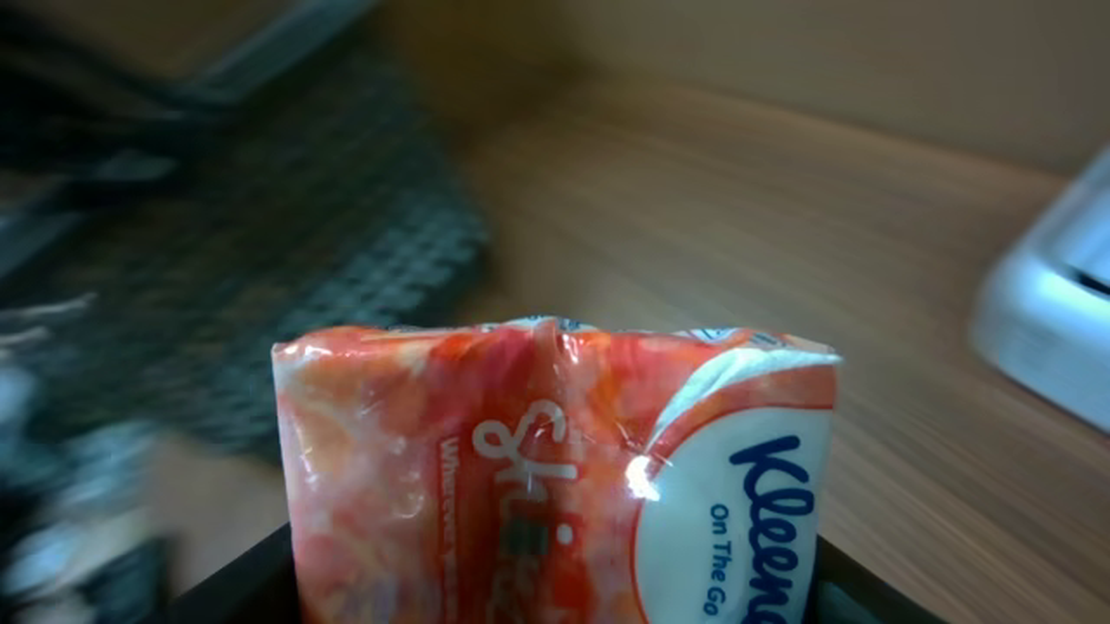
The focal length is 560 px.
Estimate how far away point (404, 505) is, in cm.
6.7
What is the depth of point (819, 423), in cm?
6.3
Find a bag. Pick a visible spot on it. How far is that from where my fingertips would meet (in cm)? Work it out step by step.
Where the fingertips would meet: pixel (548, 516), depth ≈ 9.5 cm
Bag: pixel (552, 470), depth ≈ 6.9 cm
Ahead = object depth - fingertip depth = 6.9 - 9.5 = -2.6 cm
Right of the fingertips ≈ 0.1 cm
Down from the fingertips ≈ -1.5 cm
Distance = √(ahead² + right² + down²) = √((-2.6)² + 0.1² + (-1.5)²) = 3.0 cm
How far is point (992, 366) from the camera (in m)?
0.32
